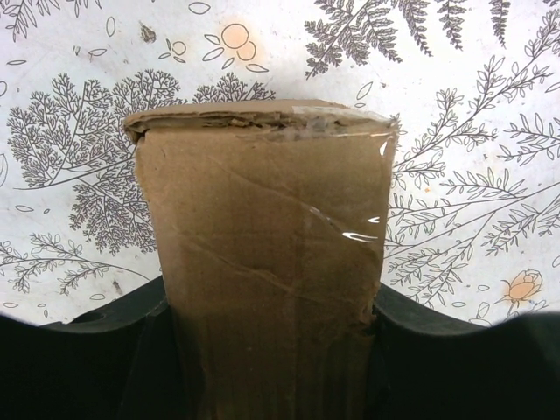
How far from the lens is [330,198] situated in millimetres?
73

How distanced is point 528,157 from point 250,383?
0.160 metres

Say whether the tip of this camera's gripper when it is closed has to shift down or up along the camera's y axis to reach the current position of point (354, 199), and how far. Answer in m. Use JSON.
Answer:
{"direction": "up", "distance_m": 0.021}

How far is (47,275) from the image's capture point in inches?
7.30

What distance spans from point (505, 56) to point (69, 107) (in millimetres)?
193

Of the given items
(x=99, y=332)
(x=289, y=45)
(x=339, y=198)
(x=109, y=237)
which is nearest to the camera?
(x=99, y=332)

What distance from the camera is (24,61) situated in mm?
149

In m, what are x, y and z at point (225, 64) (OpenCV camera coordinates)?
(-0.021, -0.064, 0.148)

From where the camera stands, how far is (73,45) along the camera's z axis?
146mm

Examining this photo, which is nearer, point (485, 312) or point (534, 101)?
point (534, 101)

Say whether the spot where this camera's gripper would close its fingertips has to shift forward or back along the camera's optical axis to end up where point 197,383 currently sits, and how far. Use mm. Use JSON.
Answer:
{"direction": "back", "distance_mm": 57}

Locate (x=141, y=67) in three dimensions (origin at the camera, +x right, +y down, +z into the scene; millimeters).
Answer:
(-57, -63, 149)

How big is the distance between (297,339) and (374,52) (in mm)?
122

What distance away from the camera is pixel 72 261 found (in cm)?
18.2

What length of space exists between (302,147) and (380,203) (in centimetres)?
2.3

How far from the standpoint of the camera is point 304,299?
0.262ft

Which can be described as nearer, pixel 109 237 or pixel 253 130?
pixel 253 130

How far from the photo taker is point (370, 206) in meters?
0.076

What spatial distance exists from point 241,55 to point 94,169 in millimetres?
88

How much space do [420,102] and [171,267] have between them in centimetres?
13.0

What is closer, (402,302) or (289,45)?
(402,302)

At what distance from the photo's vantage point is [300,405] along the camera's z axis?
3.55 inches

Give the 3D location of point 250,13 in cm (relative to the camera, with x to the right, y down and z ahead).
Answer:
(-0.9, -8.2, 14.1)

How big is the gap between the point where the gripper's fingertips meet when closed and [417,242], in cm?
8.0

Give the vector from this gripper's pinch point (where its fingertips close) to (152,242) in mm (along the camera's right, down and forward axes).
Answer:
(-61, -3, 28)

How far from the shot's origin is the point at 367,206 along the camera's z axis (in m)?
0.076

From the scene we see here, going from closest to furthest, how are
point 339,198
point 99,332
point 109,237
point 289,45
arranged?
point 99,332
point 339,198
point 289,45
point 109,237
